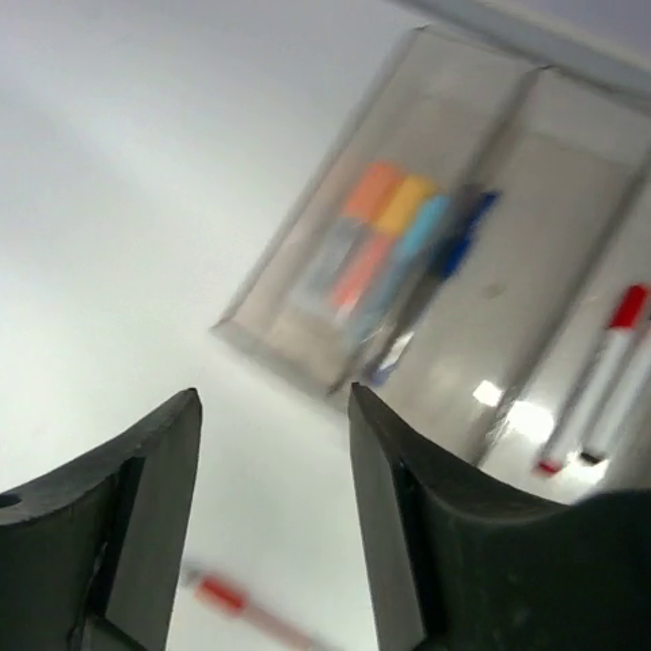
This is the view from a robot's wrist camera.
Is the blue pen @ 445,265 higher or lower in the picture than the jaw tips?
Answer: Higher
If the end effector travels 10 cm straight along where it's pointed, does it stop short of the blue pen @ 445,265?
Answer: Yep
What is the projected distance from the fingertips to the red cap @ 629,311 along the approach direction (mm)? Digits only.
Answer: 120
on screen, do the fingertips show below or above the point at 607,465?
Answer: Above
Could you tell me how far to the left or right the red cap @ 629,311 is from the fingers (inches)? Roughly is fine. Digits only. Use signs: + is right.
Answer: 8
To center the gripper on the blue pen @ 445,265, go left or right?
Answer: right
